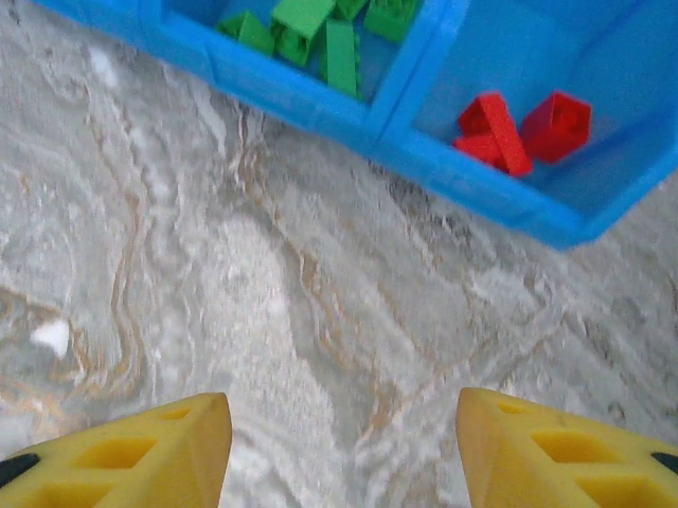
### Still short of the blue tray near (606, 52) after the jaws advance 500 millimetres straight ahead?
No.

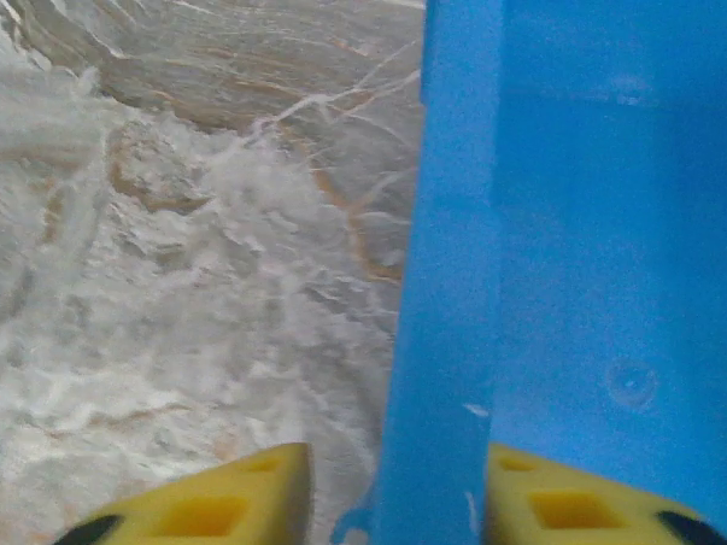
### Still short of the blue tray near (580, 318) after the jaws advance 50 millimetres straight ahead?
Yes.

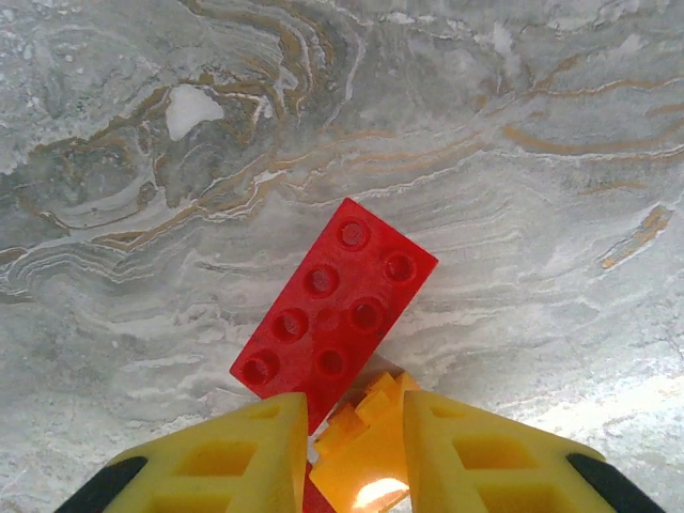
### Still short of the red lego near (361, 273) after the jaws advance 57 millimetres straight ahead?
No.

